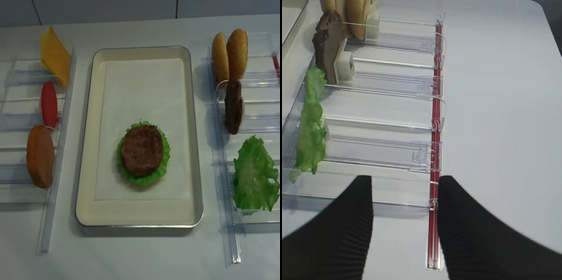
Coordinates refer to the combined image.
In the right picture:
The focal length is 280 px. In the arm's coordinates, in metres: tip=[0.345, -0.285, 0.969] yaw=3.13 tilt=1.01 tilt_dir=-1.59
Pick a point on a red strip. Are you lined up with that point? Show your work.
Red strip: pixel (436, 134)
Where the gripper would land if it went straight down: (403, 269)
Gap right in the picture ≈ 0.040 m
Gap up in the picture ≈ 0.155 m
Picture right, in the arm's axes = (cos(yaw), sin(yaw)) = (cos(3.13), sin(3.13)) = (-1.000, 0.012)
Picture up, in the arm's axes = (-sin(yaw), cos(yaw)) = (-0.012, -1.000)
Move = gap right × picture right + gap up × picture up = 0.040 × (-1.000, 0.012) + 0.155 × (-0.012, -1.000) = (-0.042, -0.155) m
New position = tip + move = (0.345, -0.285) + (-0.042, -0.155) = (0.303, -0.440) m
Length of the move = √((-0.042)² + (-0.155)²) = 0.161 m
Lined up (within 0.02 m)? 0.161 ≥ 0.02, so no
